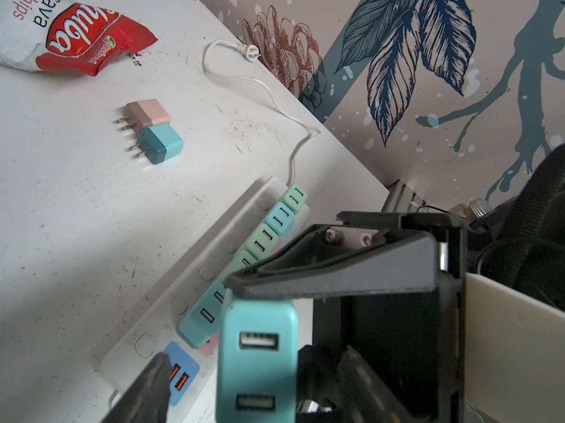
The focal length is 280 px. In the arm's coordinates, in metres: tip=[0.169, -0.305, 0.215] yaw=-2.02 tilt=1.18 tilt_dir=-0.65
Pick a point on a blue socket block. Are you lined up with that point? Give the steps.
Blue socket block: at (257, 360)
Spot straight below the gripper: (252, 366)
Offset right in the picture ≈ -0.002 m
Offset up in the picture ≈ 0.000 m
Picture right, in the arm's axes = (cos(yaw), sin(yaw)) = (cos(-2.02), sin(-2.02)) = (-0.434, -0.901)
Picture up, in the arm's axes = (-sin(yaw), cos(yaw)) = (0.901, -0.434)
Move = offset right × picture right + offset up × picture up = -0.002 × (-0.434, -0.901) + 0.000 × (0.901, -0.434) = (0.001, 0.002) m
Goal = tip + move = (0.169, -0.305) + (0.001, 0.002) = (0.170, -0.303) m
Distance to move = √(0.001² + 0.002²) = 0.002 m
Lined up (within 0.02 m)? 0.002 < 0.02, so yes
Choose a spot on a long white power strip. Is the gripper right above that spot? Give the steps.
Long white power strip: at (149, 337)
Spot straight below the gripper: (252, 366)
Offset right in the picture ≈ -0.014 m
Offset up in the picture ≈ 0.047 m
Picture right, in the arm's axes = (cos(yaw), sin(yaw)) = (cos(-2.02), sin(-2.02)) = (-0.434, -0.901)
Picture up, in the arm's axes = (-sin(yaw), cos(yaw)) = (0.901, -0.434)
Move = offset right × picture right + offset up × picture up = -0.014 × (-0.434, -0.901) + 0.047 × (0.901, -0.434) = (0.048, -0.008) m
Goal = tip + move = (0.169, -0.305) + (0.048, -0.008) = (0.217, -0.313) m
Distance to move = √(0.048² + (-0.008)²) = 0.049 m
Lined up (within 0.02 m)? 0.049 ≥ 0.02, so no
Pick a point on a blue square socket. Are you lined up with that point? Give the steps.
Blue square socket: at (160, 143)
Spot straight below the gripper: (252, 366)
Offset right in the picture ≈ -0.046 m
Offset up in the picture ≈ 0.261 m
Picture right, in the arm's axes = (cos(yaw), sin(yaw)) = (cos(-2.02), sin(-2.02)) = (-0.434, -0.901)
Picture up, in the arm's axes = (-sin(yaw), cos(yaw)) = (0.901, -0.434)
Move = offset right × picture right + offset up × picture up = -0.046 × (-0.434, -0.901) + 0.261 × (0.901, -0.434) = (0.255, -0.072) m
Goal = tip + move = (0.169, -0.305) + (0.255, -0.072) = (0.424, -0.377) m
Distance to move = √(0.255² + (-0.072)²) = 0.265 m
Lined up (within 0.02 m)? 0.265 ≥ 0.02, so no
